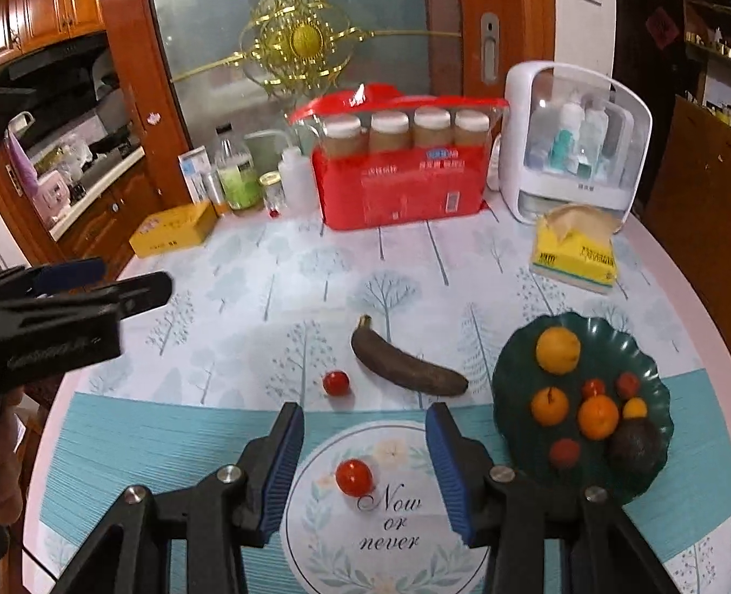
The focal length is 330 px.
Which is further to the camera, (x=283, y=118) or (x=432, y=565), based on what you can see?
(x=283, y=118)

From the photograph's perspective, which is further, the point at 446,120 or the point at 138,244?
the point at 138,244

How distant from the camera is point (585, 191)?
43.2cm

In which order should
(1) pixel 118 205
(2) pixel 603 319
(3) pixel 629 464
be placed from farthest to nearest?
1. (1) pixel 118 205
2. (2) pixel 603 319
3. (3) pixel 629 464

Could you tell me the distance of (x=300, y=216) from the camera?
599mm

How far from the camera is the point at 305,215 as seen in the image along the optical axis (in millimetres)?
598

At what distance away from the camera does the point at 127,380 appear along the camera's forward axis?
0.367 meters

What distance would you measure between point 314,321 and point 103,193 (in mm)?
1457

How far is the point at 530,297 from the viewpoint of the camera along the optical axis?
409 mm

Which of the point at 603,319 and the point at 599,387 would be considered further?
the point at 603,319

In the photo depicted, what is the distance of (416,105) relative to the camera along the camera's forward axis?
413 mm

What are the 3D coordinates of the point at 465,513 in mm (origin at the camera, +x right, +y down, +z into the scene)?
(24, 50, 63)

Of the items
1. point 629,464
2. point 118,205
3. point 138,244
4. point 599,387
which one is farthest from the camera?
point 118,205

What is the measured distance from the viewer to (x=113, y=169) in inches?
47.93

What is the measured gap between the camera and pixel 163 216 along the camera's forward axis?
60.0cm

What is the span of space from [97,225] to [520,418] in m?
1.648

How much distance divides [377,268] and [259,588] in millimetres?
420

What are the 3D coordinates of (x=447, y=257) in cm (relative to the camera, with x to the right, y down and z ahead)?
(12.2, -5.9, 47.7)

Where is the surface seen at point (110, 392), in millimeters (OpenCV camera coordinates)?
(-366, 127, 353)

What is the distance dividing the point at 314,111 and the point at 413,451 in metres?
0.434

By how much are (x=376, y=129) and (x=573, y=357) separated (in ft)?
1.241

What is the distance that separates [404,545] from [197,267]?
519mm

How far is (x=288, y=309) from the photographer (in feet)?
1.416
